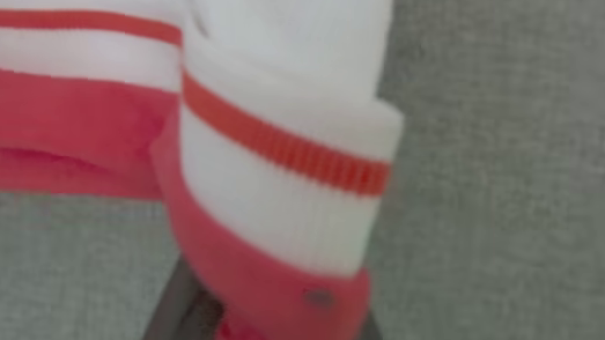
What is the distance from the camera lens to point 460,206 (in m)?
0.135

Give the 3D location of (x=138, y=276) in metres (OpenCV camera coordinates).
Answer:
(-0.042, 0.027, 0.144)

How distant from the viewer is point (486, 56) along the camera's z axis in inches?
5.26

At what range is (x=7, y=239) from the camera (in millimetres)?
149

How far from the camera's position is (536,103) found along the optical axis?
5.22 inches

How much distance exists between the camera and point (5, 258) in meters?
0.149

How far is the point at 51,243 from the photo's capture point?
0.147 metres

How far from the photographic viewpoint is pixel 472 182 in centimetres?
13.4

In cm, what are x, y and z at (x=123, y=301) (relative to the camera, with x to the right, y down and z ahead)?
(-4.6, 3.4, 14.5)

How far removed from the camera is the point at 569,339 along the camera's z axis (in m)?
0.132

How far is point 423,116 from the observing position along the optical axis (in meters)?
0.136

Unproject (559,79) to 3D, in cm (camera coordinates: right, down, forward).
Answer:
(5.9, -2.1, 13.2)
